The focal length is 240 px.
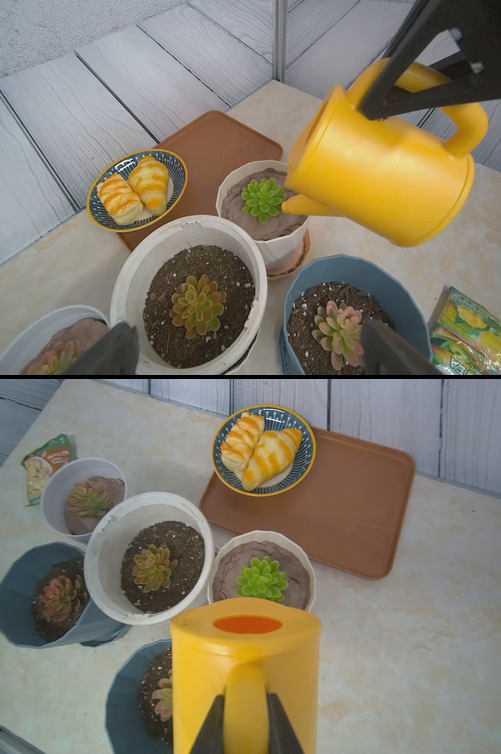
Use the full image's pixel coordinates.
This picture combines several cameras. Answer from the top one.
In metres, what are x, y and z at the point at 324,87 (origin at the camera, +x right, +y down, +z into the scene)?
(0.214, -0.274, 0.721)

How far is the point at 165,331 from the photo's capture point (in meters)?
0.259

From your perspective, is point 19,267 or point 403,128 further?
point 19,267

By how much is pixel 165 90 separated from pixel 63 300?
0.432 metres

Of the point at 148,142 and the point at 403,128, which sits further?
the point at 148,142

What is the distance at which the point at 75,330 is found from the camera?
10.37 inches

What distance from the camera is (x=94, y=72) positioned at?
436 millimetres

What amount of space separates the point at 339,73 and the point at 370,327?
703 mm

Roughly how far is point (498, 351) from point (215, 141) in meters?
0.570

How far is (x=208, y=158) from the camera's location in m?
0.562

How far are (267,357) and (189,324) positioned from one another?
14.4 centimetres

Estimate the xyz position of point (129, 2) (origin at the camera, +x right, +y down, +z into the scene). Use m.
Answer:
(-0.238, -0.337, 0.466)

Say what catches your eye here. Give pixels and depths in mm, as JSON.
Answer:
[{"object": "cream ribbed pot", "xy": [276, 252], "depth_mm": 320}, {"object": "green succulent", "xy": [262, 195], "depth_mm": 331}, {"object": "white pot", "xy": [127, 281], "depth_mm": 261}, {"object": "soil", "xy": [261, 229], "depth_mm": 320}, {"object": "yellow watering can", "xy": [383, 184], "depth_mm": 183}, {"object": "brown tray", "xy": [217, 140], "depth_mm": 598}]

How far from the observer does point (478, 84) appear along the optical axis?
0.445 ft

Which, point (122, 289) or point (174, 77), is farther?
point (174, 77)

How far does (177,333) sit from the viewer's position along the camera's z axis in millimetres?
256

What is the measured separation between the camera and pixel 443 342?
0.315 metres

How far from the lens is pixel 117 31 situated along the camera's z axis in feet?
1.441
